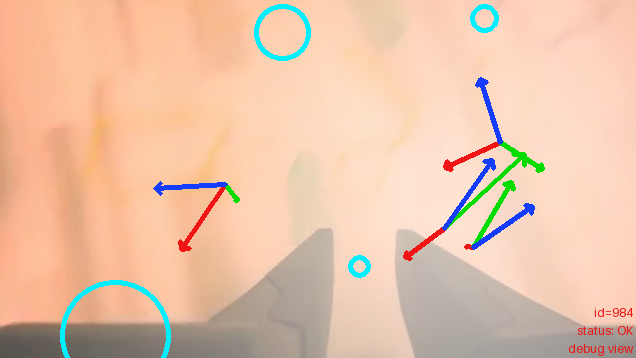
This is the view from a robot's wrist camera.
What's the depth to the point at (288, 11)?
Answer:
0.321 m.
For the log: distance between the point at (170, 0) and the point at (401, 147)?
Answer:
0.225 m.
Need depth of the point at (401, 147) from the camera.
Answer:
0.292 m.
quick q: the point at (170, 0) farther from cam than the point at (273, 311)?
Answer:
Yes.
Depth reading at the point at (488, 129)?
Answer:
0.289 m.
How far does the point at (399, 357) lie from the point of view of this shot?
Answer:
0.263 m.
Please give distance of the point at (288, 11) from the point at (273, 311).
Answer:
0.303 m.
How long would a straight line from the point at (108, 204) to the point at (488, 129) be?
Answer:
0.286 m.
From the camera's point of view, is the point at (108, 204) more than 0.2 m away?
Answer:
Yes.
